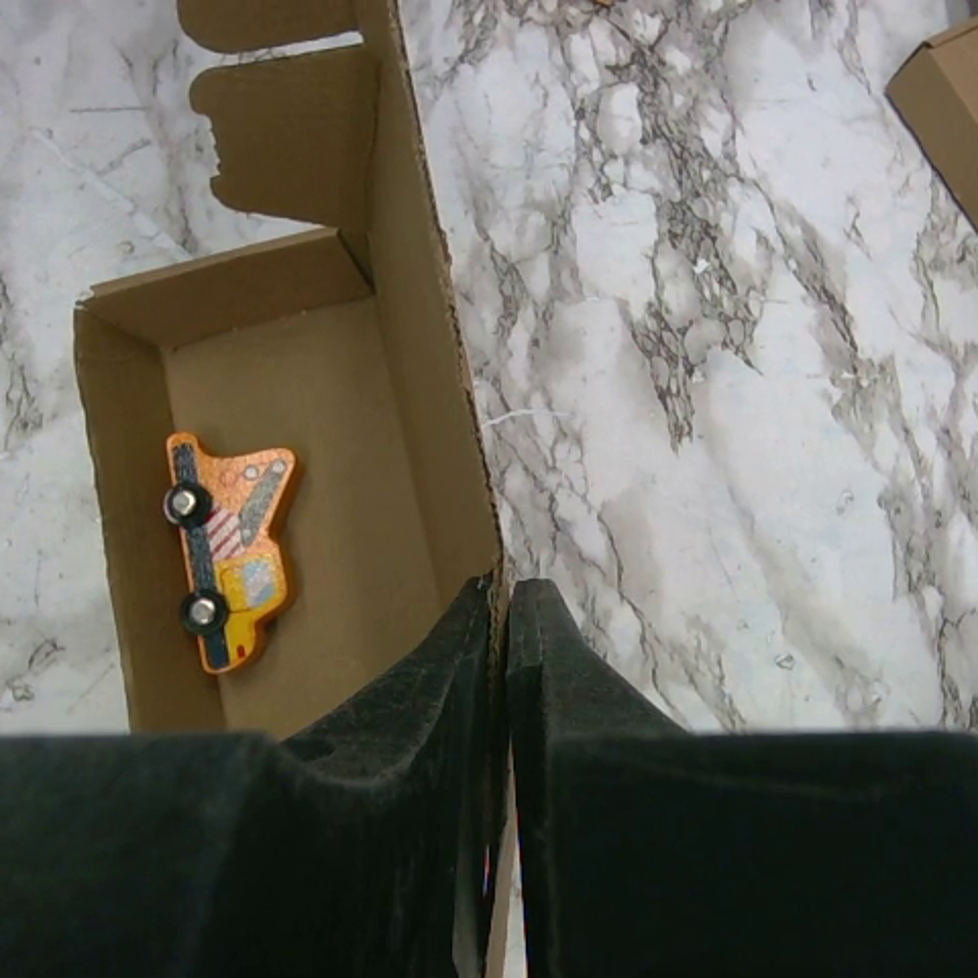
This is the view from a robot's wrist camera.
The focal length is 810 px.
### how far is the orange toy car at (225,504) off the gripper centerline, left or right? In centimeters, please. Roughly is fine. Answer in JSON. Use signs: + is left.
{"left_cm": 11}

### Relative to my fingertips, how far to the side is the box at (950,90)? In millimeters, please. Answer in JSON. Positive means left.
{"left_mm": -211}

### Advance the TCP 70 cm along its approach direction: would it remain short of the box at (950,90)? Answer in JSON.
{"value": false}

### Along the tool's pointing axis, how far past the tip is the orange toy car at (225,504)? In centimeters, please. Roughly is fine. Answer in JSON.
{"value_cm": 10}

